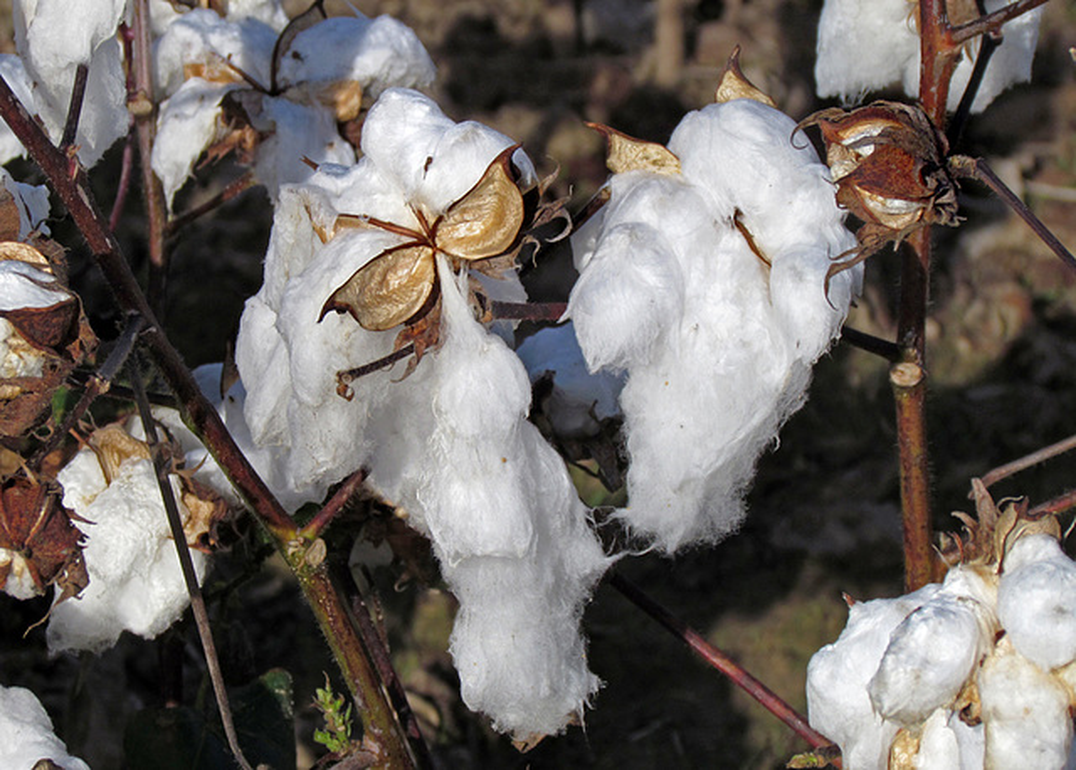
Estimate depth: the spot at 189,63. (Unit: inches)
19.6 in
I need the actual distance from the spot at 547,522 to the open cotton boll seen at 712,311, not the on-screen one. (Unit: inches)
2.4 in
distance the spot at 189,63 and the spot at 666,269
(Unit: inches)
7.3 in
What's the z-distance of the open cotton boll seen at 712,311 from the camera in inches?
15.1 in
